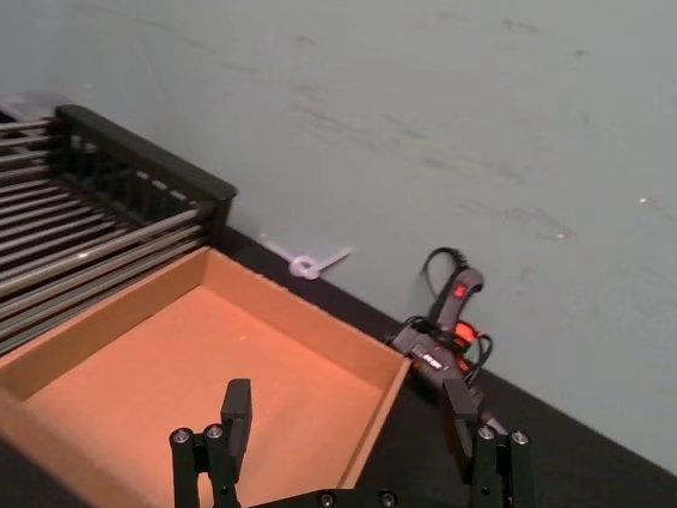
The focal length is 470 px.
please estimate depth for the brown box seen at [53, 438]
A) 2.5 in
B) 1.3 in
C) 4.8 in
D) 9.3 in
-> D)
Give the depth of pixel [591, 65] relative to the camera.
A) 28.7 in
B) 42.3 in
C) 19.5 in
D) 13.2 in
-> D)
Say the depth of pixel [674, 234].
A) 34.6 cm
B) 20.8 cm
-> A)
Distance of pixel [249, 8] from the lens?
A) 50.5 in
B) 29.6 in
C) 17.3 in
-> C)
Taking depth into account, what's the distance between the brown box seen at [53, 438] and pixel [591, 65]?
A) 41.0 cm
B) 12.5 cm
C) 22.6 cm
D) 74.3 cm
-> A)
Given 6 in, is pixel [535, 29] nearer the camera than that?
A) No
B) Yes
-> A)
